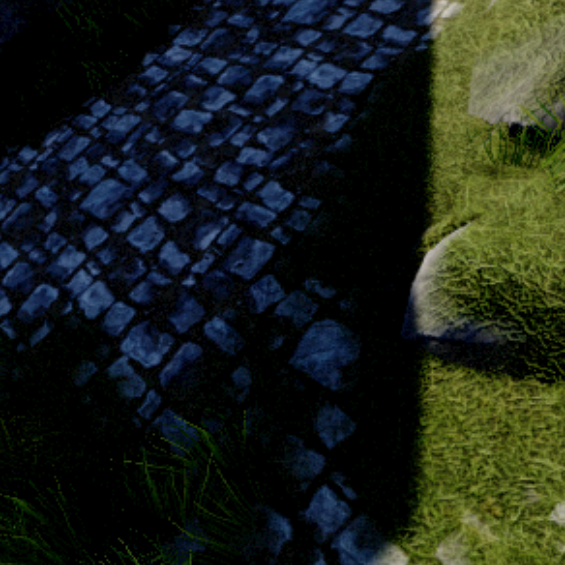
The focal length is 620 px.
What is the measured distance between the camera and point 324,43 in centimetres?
576

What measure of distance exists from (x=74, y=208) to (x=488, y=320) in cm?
377

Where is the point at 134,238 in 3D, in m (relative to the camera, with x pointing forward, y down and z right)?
(5.01, -0.37, -1.24)

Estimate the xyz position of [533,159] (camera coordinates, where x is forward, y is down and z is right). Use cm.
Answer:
(422, -80, 160)

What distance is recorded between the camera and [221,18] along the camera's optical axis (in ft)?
21.9

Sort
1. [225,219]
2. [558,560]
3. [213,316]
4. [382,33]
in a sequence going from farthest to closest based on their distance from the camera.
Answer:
[382,33], [225,219], [213,316], [558,560]

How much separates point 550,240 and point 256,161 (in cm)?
238

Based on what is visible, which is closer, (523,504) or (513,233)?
(523,504)

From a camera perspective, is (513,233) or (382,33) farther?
(382,33)

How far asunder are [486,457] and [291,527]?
1.03m

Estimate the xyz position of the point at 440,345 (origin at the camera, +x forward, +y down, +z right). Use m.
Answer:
(3.58, 0.34, 0.85)

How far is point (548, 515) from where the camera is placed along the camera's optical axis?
9.58 feet

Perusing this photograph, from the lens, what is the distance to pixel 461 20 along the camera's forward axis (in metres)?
5.31

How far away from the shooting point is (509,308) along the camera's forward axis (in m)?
3.39

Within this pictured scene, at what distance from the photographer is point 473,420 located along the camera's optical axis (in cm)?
329

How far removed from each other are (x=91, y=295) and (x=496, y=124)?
324 cm

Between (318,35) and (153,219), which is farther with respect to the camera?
(318,35)

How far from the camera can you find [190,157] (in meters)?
5.40

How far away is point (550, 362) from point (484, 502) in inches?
30.8

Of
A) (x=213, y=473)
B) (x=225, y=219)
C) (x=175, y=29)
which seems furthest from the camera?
(x=175, y=29)

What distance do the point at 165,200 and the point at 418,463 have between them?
3023 millimetres

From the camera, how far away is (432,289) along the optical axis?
3.65 m

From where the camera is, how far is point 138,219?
16.8 feet
